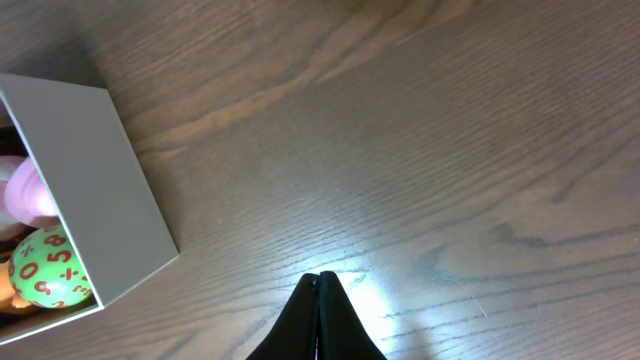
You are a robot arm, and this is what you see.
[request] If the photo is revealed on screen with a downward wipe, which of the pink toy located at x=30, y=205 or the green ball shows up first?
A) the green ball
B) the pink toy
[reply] B
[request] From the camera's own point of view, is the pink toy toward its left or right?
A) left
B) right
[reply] A
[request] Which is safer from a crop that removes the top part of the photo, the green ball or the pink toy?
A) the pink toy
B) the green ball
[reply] B
